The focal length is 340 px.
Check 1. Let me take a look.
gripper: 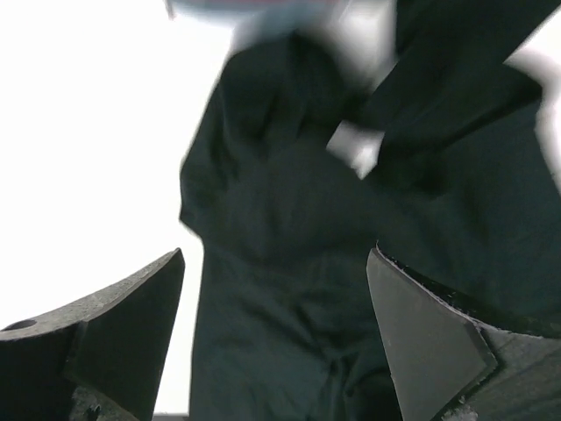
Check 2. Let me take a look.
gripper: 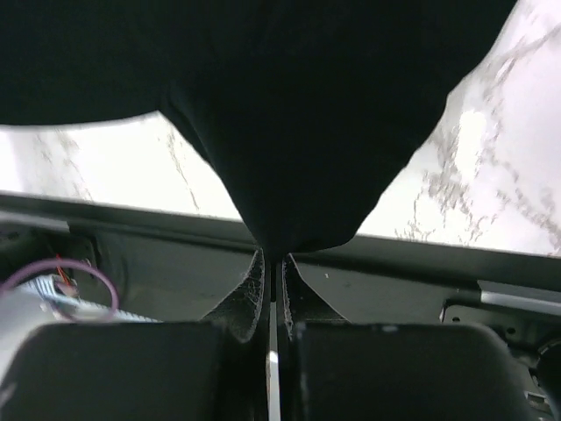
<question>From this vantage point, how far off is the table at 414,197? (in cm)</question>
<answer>28.4</answer>
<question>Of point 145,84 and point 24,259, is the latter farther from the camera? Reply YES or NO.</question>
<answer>YES</answer>
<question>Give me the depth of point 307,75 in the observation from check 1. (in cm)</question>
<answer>25.3</answer>
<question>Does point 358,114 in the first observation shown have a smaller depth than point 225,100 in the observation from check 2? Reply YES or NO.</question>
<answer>YES</answer>
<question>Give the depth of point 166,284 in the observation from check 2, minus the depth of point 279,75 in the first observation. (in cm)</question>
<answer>16.0</answer>
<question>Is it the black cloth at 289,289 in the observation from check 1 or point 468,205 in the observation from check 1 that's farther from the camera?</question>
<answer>black cloth at 289,289 in the observation from check 1</answer>
